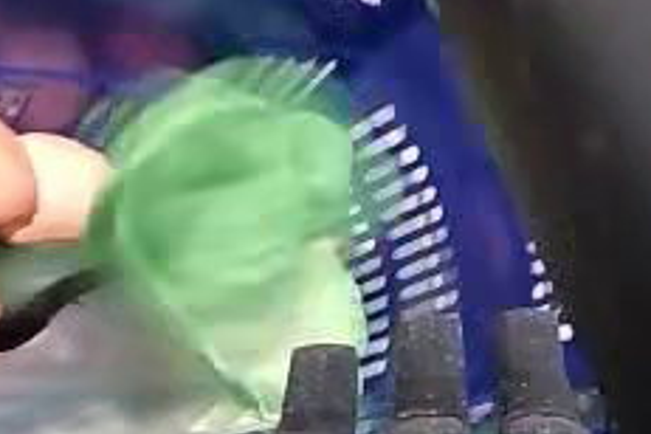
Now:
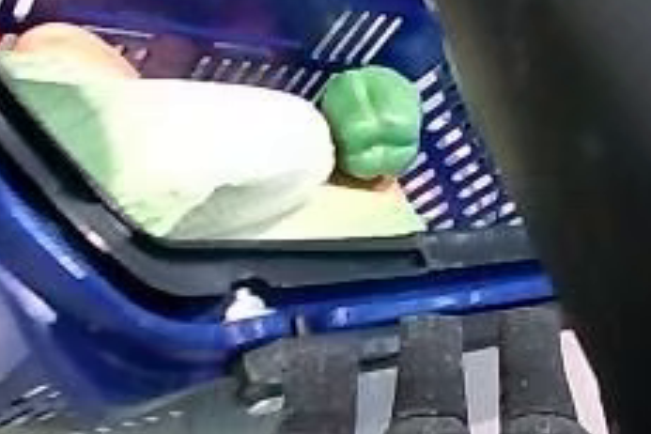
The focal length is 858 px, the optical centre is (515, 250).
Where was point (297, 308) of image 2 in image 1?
out of view
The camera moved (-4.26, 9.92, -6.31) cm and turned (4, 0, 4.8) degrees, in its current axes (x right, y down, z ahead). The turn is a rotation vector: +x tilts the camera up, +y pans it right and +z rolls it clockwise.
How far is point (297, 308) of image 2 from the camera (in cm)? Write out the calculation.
In image 1: out of view, so can't triangulate
Depth by eye ≈ 25.9 cm
